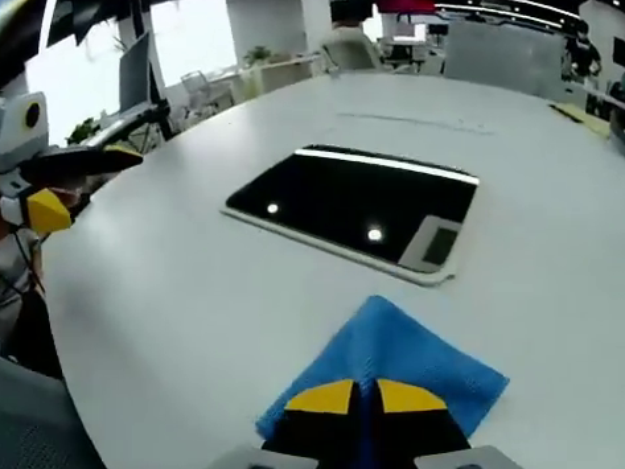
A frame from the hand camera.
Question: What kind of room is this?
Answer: An office or lab

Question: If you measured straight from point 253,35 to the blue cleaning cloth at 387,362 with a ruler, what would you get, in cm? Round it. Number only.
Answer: 617

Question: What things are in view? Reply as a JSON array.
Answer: ["blue cloth", "flat panel with a glossy black top", "white table", "black and yellow gripper fingers", "robot arm", "chairs", "windows", "plants"]

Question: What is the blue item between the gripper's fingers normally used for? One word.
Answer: Cleaning

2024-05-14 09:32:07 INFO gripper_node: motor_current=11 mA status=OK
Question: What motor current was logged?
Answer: 11 mA

